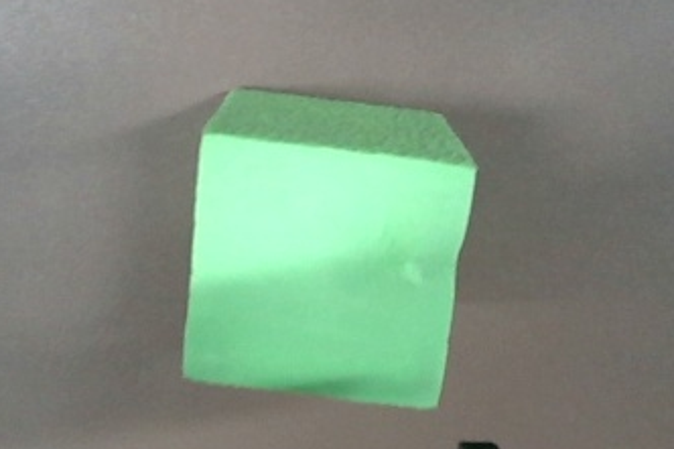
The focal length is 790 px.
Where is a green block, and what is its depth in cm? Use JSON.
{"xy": [333, 204], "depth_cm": 17.3}
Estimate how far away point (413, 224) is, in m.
0.173
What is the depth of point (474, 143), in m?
0.227
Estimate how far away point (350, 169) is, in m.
0.171
